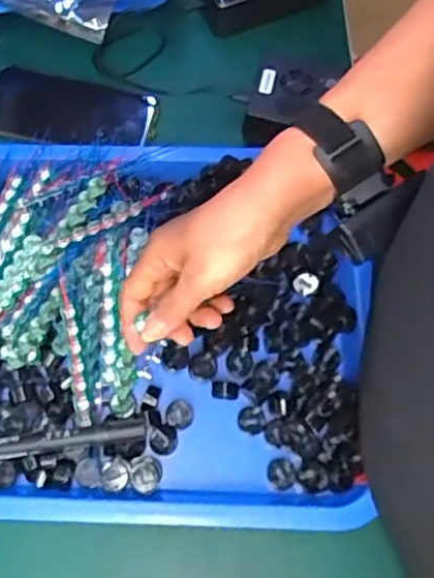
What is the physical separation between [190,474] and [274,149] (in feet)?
0.821

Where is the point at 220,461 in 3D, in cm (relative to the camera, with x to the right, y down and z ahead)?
(0.1, 12.6, 53.7)

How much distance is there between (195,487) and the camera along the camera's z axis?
0.529 metres

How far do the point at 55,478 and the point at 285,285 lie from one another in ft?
0.765

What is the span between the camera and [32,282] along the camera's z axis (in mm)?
528

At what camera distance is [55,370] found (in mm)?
541

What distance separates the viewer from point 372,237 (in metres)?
0.433

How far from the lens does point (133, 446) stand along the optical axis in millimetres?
528

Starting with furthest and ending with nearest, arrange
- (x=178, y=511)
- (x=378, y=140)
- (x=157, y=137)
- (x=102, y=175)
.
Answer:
(x=157, y=137) → (x=102, y=175) → (x=178, y=511) → (x=378, y=140)

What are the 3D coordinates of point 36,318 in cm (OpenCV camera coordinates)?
(-13.8, 2.2, 52.2)

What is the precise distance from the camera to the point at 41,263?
0.526 meters

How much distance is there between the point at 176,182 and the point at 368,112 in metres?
0.226

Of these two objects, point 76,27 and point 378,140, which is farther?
point 76,27

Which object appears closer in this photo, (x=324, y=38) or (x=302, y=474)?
(x=302, y=474)

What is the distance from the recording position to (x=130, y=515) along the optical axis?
1.635 ft

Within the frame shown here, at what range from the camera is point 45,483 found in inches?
20.08

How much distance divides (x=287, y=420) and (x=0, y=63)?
446 millimetres

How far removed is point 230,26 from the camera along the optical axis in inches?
26.14

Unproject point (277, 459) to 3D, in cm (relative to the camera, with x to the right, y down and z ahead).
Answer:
(4.3, 12.4, 54.0)

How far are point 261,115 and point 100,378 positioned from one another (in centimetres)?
26.7

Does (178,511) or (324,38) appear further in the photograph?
(324,38)

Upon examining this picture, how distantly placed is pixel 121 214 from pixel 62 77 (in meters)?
0.187

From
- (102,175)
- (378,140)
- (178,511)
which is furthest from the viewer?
(102,175)
